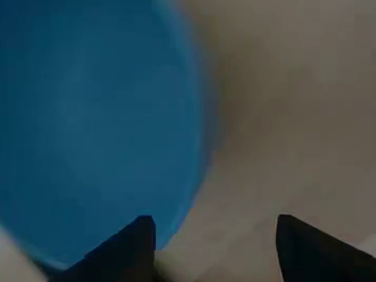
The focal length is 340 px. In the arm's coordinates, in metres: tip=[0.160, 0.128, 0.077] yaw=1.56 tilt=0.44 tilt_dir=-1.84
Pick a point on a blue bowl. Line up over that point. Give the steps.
Blue bowl: at (59, 118)
Going straight down, the gripper lands at: (272, 175)
Gap right in the picture ~ -0.131 m
Gap up in the picture ~ 0.028 m
Picture right, in the arm's axes = (cos(yaw), sin(yaw)) = (cos(1.56), sin(1.56)) = (0.011, 1.000)
Picture up, in the arm's axes = (-sin(yaw), cos(yaw)) = (-1.000, 0.011)
Move = gap right * picture right + gap up * picture up = -0.131 * (0.011, 1.000) + 0.028 * (-1.000, 0.011) = (-0.029, -0.131) m
Target = tip + move = (0.160, 0.128) + (-0.029, -0.131) = (0.131, -0.003) m
Distance to move = sqrt((-0.029)**2 + (-0.131)**2) = 0.134 m
Lined up before the move (within 0.02 m)? 0.134 >= 0.02, so no
